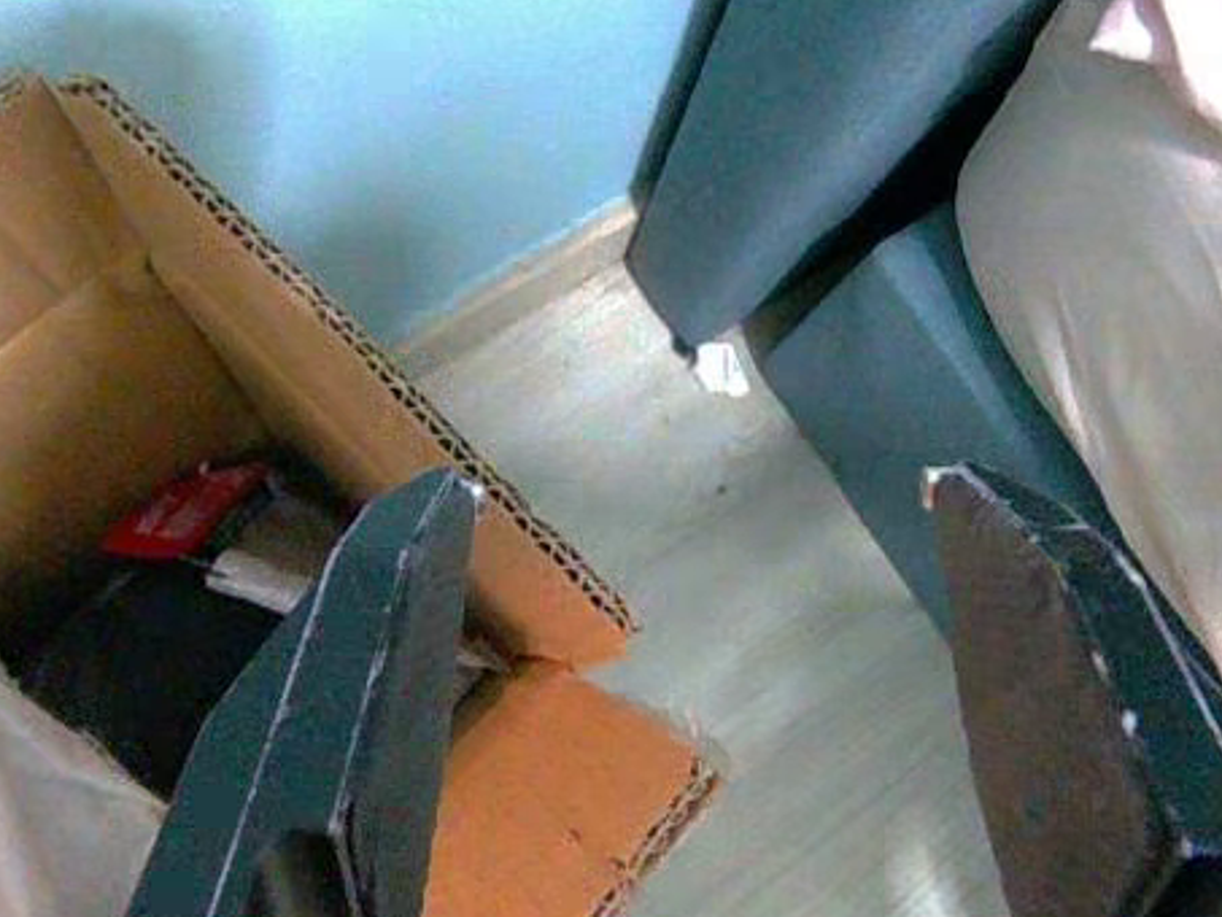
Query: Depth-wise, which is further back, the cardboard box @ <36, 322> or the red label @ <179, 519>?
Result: red label
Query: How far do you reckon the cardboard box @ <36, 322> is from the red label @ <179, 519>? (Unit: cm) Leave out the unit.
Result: 20.5
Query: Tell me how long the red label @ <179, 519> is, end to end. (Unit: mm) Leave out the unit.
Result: 81
